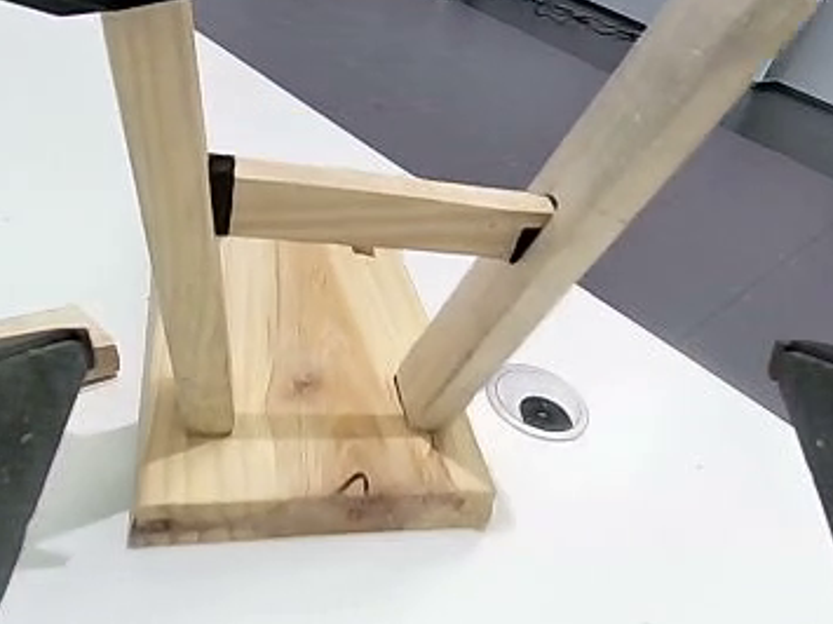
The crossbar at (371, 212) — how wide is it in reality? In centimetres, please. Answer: Maybe 2.5 cm.
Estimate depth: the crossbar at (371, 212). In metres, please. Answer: Around 0.227 m.
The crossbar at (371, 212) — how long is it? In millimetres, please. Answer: Approximately 107 mm.
